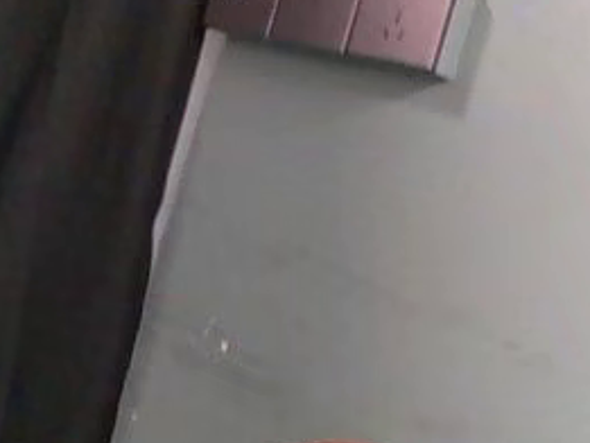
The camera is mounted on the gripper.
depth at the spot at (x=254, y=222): 0.86 meters.
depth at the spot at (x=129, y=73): 0.86 meters.
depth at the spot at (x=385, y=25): 0.74 meters.
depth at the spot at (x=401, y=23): 0.73 meters.
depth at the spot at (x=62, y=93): 0.84 meters.
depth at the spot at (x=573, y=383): 0.67 meters.
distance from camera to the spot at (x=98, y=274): 0.89 meters.
